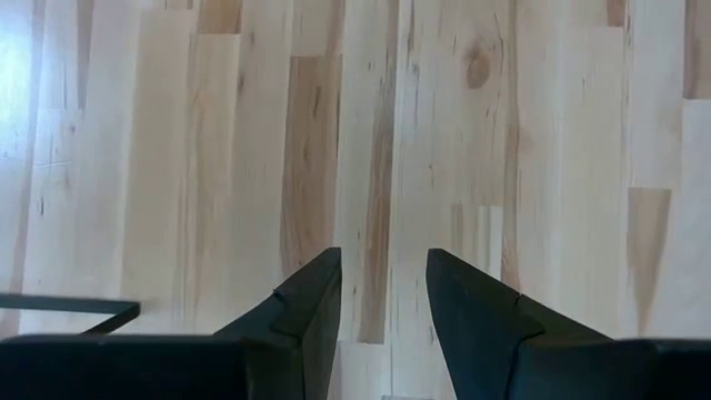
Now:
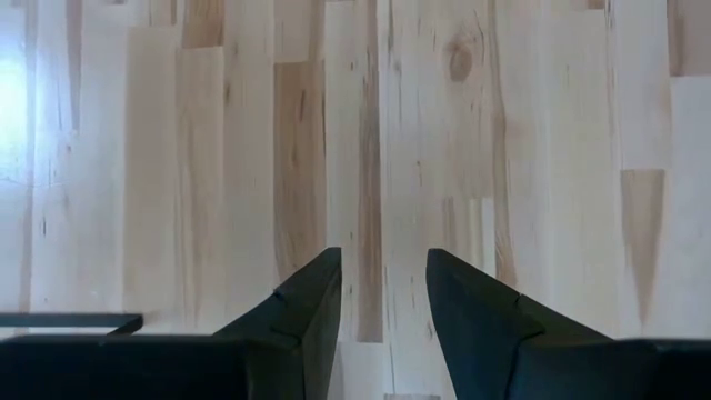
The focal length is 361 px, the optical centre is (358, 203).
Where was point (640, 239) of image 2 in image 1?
[643, 256]
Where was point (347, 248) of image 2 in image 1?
[352, 248]
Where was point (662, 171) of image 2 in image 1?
[669, 191]
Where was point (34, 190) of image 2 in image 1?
[34, 168]
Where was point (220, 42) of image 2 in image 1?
[237, 30]
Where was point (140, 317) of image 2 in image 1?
[137, 305]
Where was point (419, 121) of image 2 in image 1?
[434, 125]
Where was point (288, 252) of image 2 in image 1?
[293, 250]
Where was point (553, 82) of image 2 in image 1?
[569, 96]
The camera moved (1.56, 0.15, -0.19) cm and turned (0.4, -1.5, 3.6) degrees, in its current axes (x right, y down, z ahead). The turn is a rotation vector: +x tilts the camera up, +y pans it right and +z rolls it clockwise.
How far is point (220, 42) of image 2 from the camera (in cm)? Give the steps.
In image 1: (237, 30)
Lens distortion: small
With the camera's turn undone = (237, 30) rotated by (-0.4, 1.5, -3.6) degrees = (237, 42)
Shift in x = 237 - 220 = 17 px
Pixels from centre = 237 - 358 = -121 px
Depth = (focal length * move right - pixels from centre * move ahead) / shift = (361 * 1.56 - (-121) * (-0.19)) / 17 = (563.16 - 22.99) / 17 = 540.17 / 17 = 31.8 cm
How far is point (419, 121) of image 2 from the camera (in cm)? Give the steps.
In image 1: (434, 125)
Lens distortion: small
With the camera's turn undone = (434, 125) rotated by (-0.4, 1.5, -3.6) degrees = (439, 122)
Shift in x = 439 - 419 = 20 px
Pixels from centre = 439 - 358 = 81 px
Depth = (focal length * move right - pixels from centre * move ahead) / shift = (361 * 1.56 - 81 * (-0.19)) / 20 = (563.16 - (-15.39)) / 20 = 578.55 / 20 = 28.9 cm
